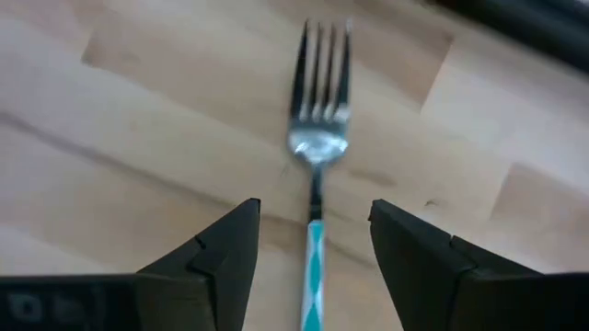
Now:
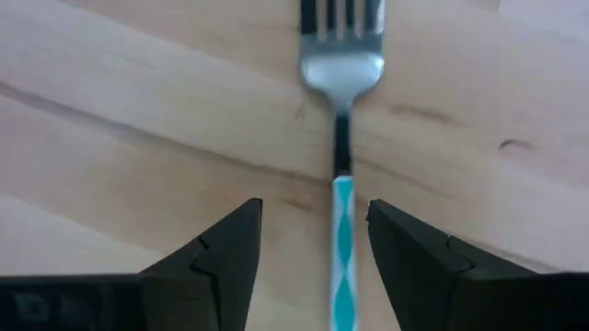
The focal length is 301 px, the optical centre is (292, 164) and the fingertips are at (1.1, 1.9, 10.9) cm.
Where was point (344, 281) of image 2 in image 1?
[313, 309]
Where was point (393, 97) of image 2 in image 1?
[353, 165]
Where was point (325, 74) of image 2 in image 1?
[306, 144]
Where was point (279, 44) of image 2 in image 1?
[272, 121]
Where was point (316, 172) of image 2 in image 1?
[294, 218]
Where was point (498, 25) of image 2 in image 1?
[423, 123]
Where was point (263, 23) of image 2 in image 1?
[262, 104]
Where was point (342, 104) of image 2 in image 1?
[318, 165]
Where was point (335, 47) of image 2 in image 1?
[314, 126]
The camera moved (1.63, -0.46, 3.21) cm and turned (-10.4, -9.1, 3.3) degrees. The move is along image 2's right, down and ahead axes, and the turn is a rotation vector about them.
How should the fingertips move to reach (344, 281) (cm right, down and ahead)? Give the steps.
Match in image 1: (313, 309)
Lens distortion: small
Corrected for the turn = (313, 309) rotated by (10.4, 9.1, -3.3) degrees = (366, 246)
Disparity in y = 246 − 281 = -35 px
Pixels from centre = 246 − 164 = 82 px
Depth = (focal length × move down − pixels from centre × move ahead) / disparity = (301 × (-0.46) − 82 × 3.21) / (-35) = (-138.46 − 263.22) / (-35) = -401.68 / (-35) = 11.5 cm
Right of the camera = (x − centre x) × depth / focal length = (344 − 292) × 11.5 / 301 = 2.0 cm
Down from the camera = (y − centre y) × depth / focal length = (281 − 164) × 11.5 / 301 = 4.5 cm
From the fingertips = (right, down, depth) − fingertips = (2.0, 4.5, 11.5) − (1.1, 1.9, 10.9) = (0.9, 2.6, 0.6) cm
Would closing now pinch that exact spot? no
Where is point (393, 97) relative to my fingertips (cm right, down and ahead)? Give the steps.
Match in image 1: (353, 165)
Lens distortion: small
Corrected for the turn = (353, 165) rotated by (10.4, 9.1, -3.3) degrees = (405, 103)
Disparity in x = 405 − 393 = 12 px
Pixels from centre = 405 − 292 = 113 px
Depth = (focal length × move right − pixels from centre × move ahead) / disparity = (301 × 1.63 − 113 × 3.21) / 12 = (490.63 − 362.73) / 12 = 127.9 / 12 = 10.7 cm
Right of the camera = (x − centre x) × depth / focal length = (393 − 292) × 10.7 / 301 = 3.6 cm
Down from the camera = (y − centre y) × depth / focal length = (97 − 164) × 10.7 / 301 = -2.4 cm
From the fingertips = (right, down, depth) − fingertips = (3.6, -2.4, 10.7) − (1.1, 1.9, 10.9) = (2.5, -4.3, -0.2) cm
Would closing now pinch that exact spot? no
